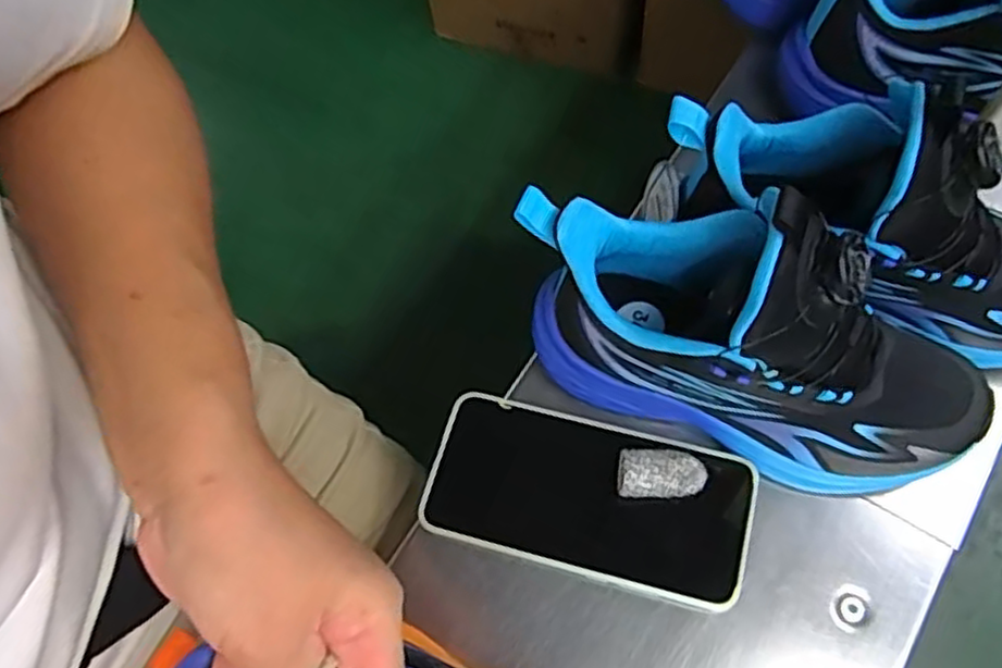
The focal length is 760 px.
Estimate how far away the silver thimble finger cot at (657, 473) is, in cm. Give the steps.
Opposite edges: (617, 474), (709, 474)
True size parallel to the image plane ≈ 4.6 cm
Size in pixels = 709 − 617 = 92 px
Depth = focal length × true size / size in pixels = 760 × 4.6 / 92 = 38.0 cm
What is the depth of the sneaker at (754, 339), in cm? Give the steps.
Opposite edges: (515, 219), (991, 420)
True size parallel to the image plane ≈ 24.2 cm
Size in pixels = √((991 − 515)² + (420 − 219)²) = 517 px
Depth = focal length × true size / size in pixels = 760 × 24.2 / 517 = 35.6 cm
